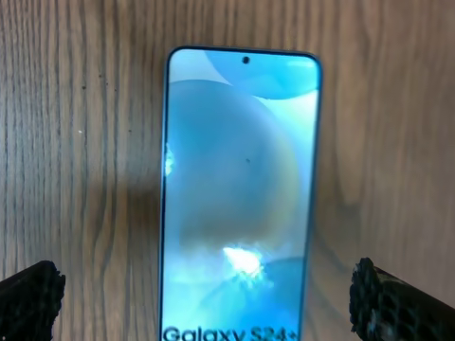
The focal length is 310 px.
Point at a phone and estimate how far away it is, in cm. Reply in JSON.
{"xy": [242, 100], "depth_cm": 15.0}
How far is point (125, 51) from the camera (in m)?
0.15
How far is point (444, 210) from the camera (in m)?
0.17
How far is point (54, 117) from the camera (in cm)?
15.1
